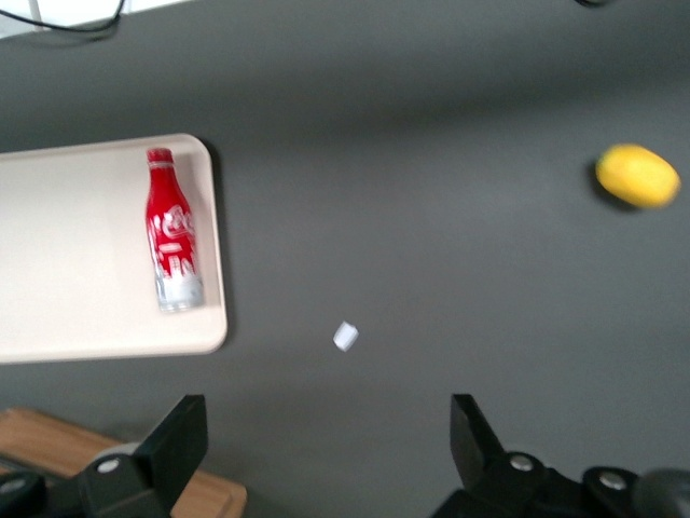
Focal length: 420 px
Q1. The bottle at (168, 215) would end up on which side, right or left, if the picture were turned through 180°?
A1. right

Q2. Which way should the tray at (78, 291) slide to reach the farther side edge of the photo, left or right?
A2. right

